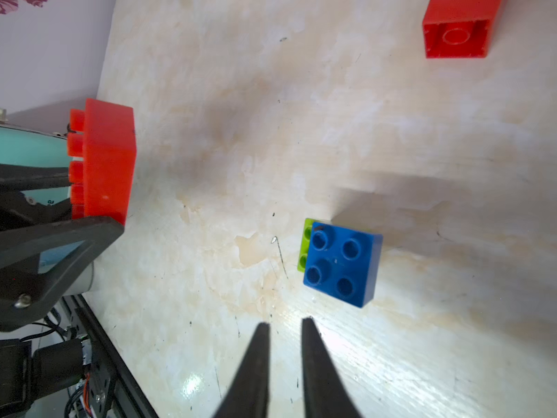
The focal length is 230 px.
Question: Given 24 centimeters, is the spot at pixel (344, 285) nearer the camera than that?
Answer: yes

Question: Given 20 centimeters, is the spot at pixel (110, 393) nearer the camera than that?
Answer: no

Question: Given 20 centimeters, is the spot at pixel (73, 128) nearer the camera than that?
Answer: yes

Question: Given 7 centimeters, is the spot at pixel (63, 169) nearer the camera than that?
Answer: no

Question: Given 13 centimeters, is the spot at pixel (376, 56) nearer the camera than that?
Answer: no

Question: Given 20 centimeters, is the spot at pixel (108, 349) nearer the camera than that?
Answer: no

